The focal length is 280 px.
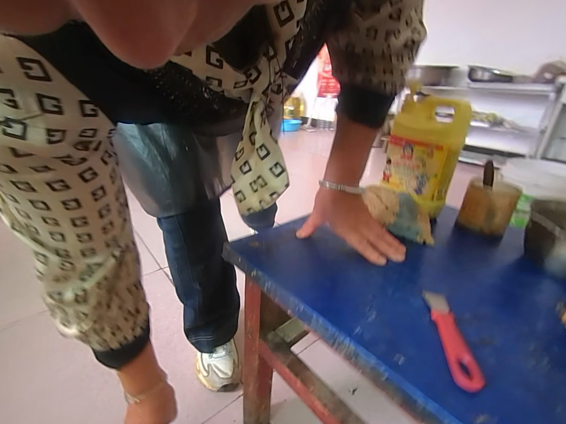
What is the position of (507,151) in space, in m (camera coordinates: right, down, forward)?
(1.796, -0.482, 2.261)

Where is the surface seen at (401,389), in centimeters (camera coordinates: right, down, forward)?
(10.4, 15.7, 24.9)

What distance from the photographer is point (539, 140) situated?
208.2 centimetres

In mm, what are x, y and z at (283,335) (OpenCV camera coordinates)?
(1, 210, 481)

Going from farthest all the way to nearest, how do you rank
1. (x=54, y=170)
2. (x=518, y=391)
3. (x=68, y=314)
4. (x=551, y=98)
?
1. (x=551, y=98)
2. (x=68, y=314)
3. (x=518, y=391)
4. (x=54, y=170)

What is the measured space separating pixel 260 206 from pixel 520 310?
1.148ft

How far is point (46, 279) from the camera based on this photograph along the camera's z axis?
28.4 cm

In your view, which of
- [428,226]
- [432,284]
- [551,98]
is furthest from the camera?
[551,98]

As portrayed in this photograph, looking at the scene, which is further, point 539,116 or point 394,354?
point 539,116

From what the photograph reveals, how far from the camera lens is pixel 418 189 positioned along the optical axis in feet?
1.841

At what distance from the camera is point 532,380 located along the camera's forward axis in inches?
10.32

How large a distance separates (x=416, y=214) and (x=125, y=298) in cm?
50.7

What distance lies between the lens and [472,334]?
0.991ft

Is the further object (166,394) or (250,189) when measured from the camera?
(166,394)

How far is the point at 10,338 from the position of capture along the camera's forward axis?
762 millimetres

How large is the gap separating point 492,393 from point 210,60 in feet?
1.143

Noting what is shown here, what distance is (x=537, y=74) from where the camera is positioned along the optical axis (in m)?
2.091

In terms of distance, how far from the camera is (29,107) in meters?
0.174

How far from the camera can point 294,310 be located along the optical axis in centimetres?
33.8

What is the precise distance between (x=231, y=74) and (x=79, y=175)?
0.153 metres

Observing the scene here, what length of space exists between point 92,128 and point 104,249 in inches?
5.66

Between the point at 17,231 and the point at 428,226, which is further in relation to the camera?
the point at 428,226

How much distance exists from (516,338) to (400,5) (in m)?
0.372
